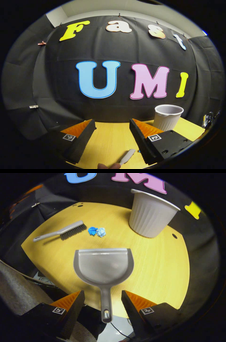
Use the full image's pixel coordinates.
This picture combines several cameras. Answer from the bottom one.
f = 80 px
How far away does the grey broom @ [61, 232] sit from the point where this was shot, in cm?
25.7 cm

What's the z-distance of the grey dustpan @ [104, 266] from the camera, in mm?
258 mm

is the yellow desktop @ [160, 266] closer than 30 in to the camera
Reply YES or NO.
YES

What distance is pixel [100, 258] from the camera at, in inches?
10.6 in

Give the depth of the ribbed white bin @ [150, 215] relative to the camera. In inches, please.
8.9 in

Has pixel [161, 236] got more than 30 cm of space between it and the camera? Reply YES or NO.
YES

